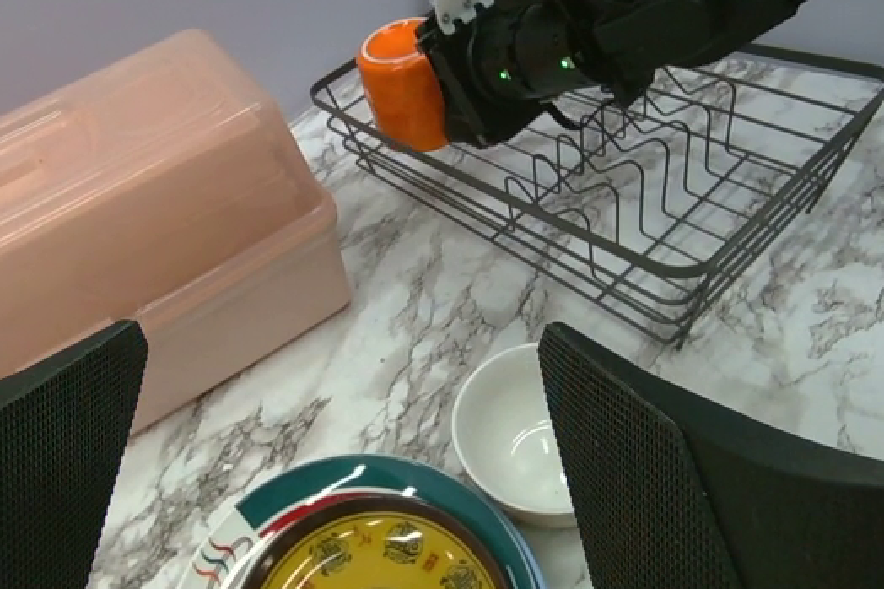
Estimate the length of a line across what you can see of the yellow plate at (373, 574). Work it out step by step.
Physical span ≈ 14.1 cm
Opposite edges: (248, 573), (501, 573)
Span in the image = 501 − 248 = 253 px
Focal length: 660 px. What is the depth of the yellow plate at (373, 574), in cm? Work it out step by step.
Distance = focal length × physical span / span in the image = 660 × 14.1 / 253 = 36.8 cm
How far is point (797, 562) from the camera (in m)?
0.06
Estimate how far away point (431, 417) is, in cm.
48.2
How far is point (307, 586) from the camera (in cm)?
37.2
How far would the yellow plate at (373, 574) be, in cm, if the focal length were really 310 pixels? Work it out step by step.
Distance = focal length × physical span / span in the image = 310 × 14.1 / 253 = 17.3 cm
